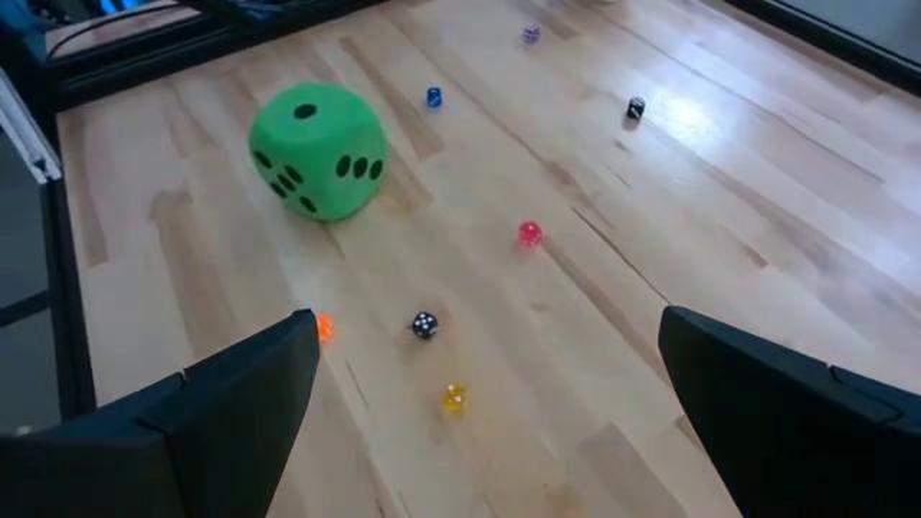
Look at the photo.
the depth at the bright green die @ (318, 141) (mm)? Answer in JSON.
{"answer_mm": 327}
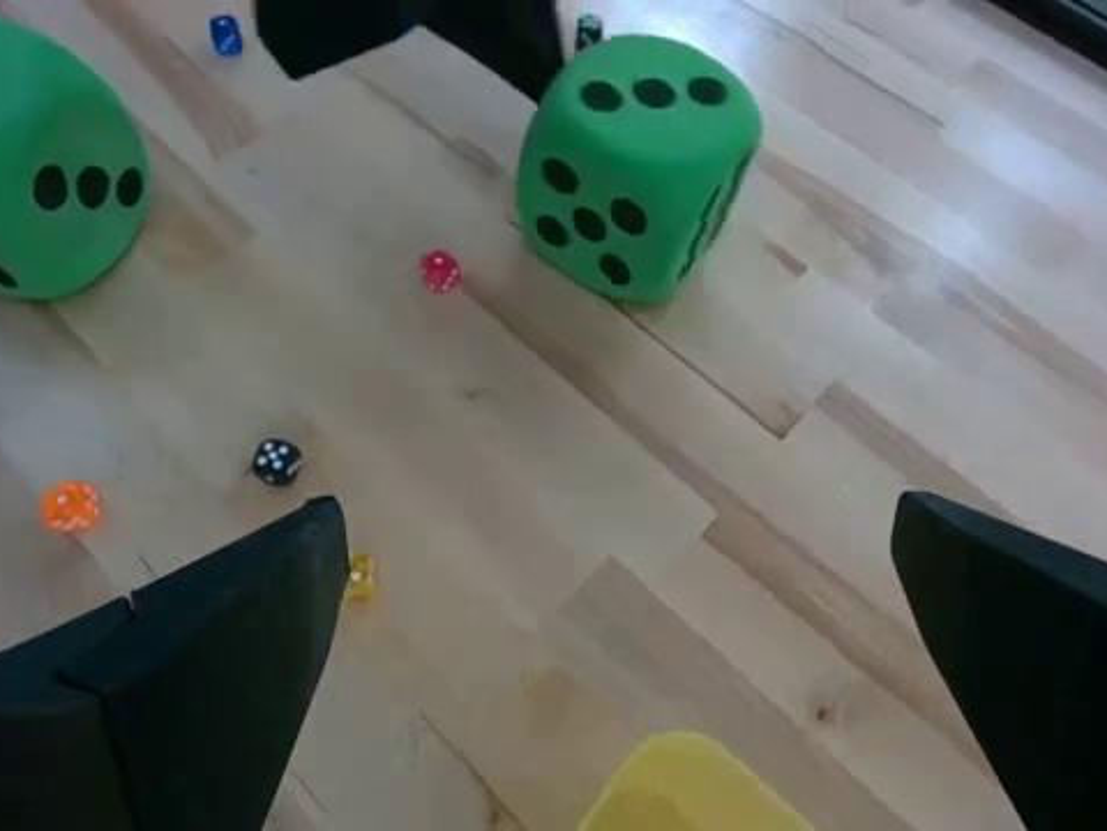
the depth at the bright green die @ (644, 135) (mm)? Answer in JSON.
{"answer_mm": 265}
